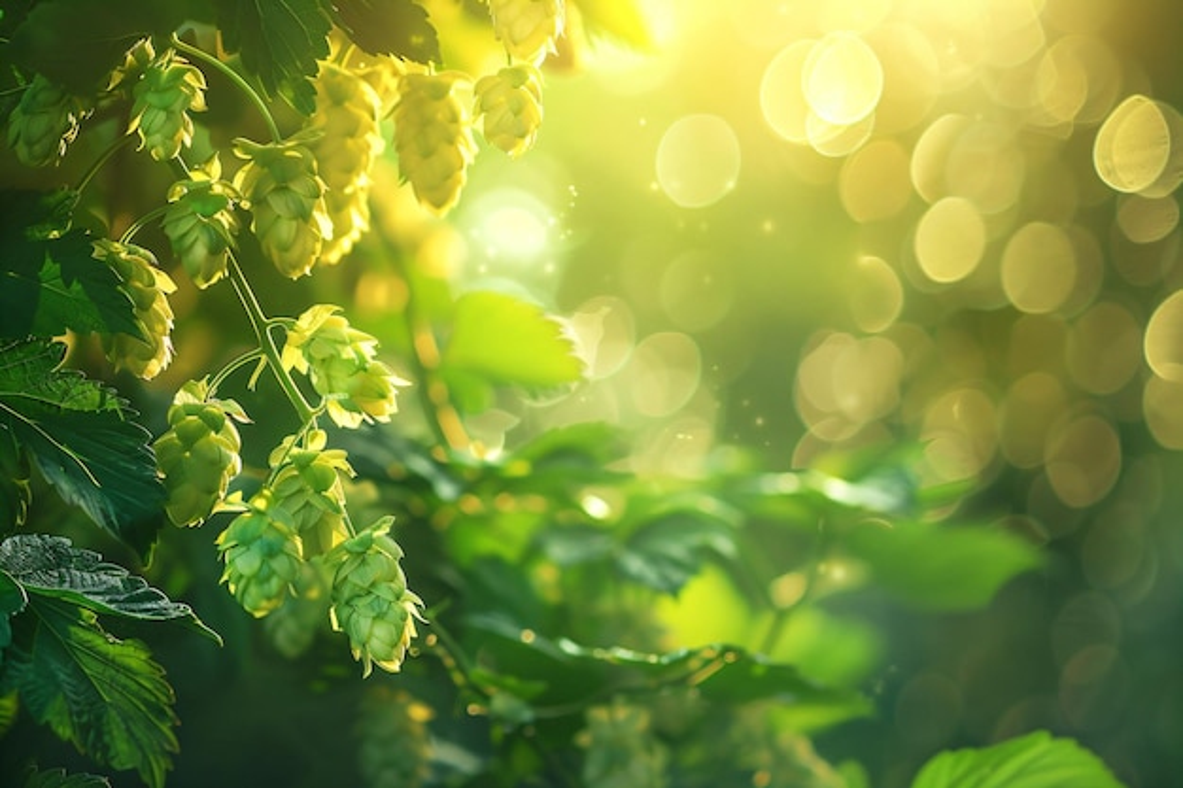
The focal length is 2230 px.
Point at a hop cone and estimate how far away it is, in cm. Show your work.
Position in the image: (344, 154)
Edge pixels: (342, 68), (346, 254)
Size in pixels = sqrt((346 - 342)^2 + (254 - 68)^2) = 186 px
Physical size: about 4.5 cm
Distance from the camera = focal length * physical size / size in pixels = 2230 * 4.5 / 186 = 54.0 cm
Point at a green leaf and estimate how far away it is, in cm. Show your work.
Position in the image: (639, 671)
Edge pixels: (477, 652), (866, 705)
Size in pixels = sqrt((866 - 477)^2 + (705 - 652)^2) = 393 px
Physical size: about 12.3 cm
Distance from the camera = focal length * physical size / size in pixels = 2230 * 12.3 / 393 = 69.8 cm
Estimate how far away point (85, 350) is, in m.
0.597
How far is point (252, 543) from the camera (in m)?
0.475
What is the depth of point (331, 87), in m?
0.540
